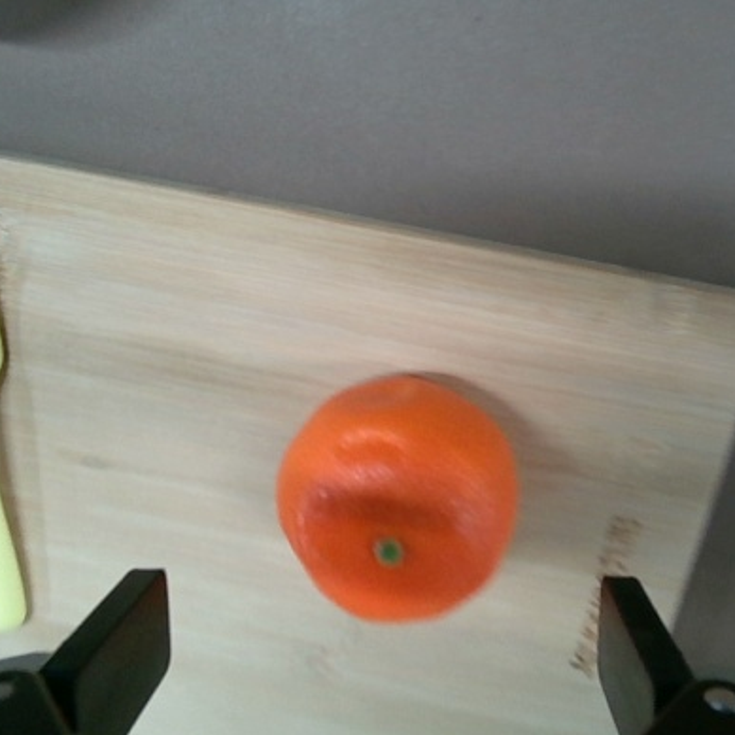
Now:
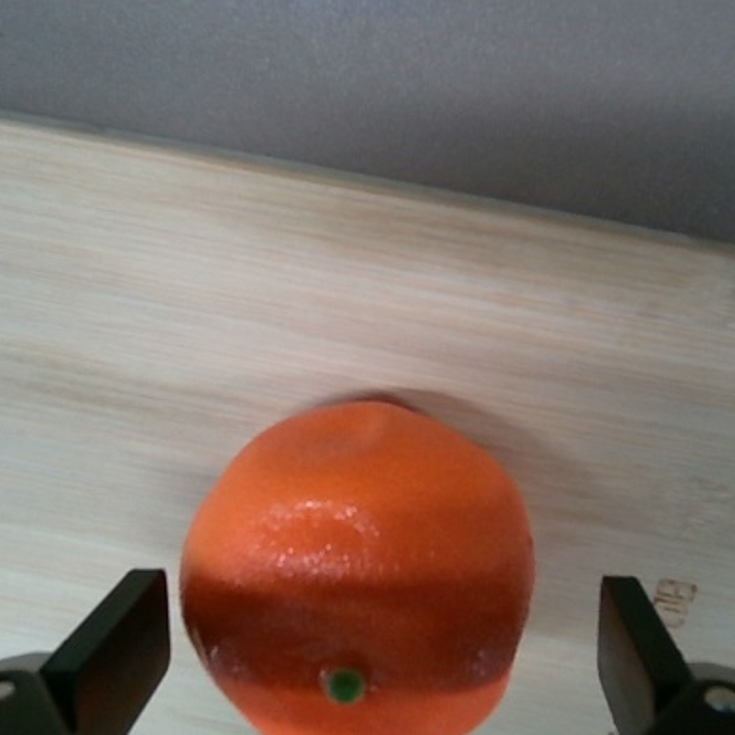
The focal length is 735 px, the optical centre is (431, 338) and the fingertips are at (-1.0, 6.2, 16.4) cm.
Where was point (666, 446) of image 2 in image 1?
[612, 415]
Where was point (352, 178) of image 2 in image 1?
[395, 226]
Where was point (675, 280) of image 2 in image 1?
[614, 296]
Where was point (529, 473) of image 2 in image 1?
[516, 434]
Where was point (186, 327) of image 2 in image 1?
[276, 328]
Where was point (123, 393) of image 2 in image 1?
[229, 375]
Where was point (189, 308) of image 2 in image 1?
[280, 314]
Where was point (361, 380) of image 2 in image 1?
[397, 366]
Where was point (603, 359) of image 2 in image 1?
[566, 351]
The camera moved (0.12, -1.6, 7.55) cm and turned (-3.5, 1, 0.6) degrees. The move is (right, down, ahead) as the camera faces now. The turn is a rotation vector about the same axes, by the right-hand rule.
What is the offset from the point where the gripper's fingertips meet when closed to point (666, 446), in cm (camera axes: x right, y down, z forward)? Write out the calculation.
In image 1: (612, 415)
Lens distortion: small
Corrected for the turn = (612, 415) rotated by (3.5, -1, -0.6) degrees = (598, 368)
Disparity in y = 368 - 446 = -78 px
Pixels from centre = 368 - 338 = 30 px
Depth = (focal length * move down - pixels from centre * move ahead) / disparity = (735 * (-1.6) - 30 * 7.55) / (-78) = (-1176 - 226.5) / (-78) = -1402.5 / (-78) = 18.0 cm
Right of the camera = (x - centre x) * depth / focal length = (666 - 431) * 18.0 / 735 = 5.8 cm
Down from the camera = (y - centre y) * depth / focal length = (446 - 338) * 18.0 / 735 = 2.6 cm
From the fingertips = (right, down, depth) - fingertips = (5.8, 2.6, 18.0) - (-1.0, 6.2, 16.4) = (6.8, -3.6, 1.6) cm
Between the fingers? no
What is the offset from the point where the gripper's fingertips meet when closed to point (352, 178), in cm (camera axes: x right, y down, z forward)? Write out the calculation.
In image 1: (395, 226)
Lens distortion: small
Corrected for the turn = (395, 226) rotated by (3.5, -1, -0.6) degrees = (380, 180)
Disparity in x = 380 - 352 = 28 px
Pixels from centre = 380 - 431 = -51 px
Depth = (focal length * move right - pixels from centre * move ahead) / disparity = (735 * 0.12 - (-51) * 7.55) / 28 = (88.2 - (-385.05)) / 28 = 473.25 / 28 = 16.9 cm
Right of the camera = (x - centre x) * depth / focal length = (352 - 431) * 16.9 / 735 = -1.8 cm
Down from the camera = (y - centre y) * depth / focal length = (178 - 338) * 16.9 / 735 = -3.7 cm
From the fingertips = (right, down, depth) - fingertips = (-1.8, -3.7, 16.9) - (-1.0, 6.2, 16.4) = (-0.8, -9.9, 0.5) cm
Between the fingers? no
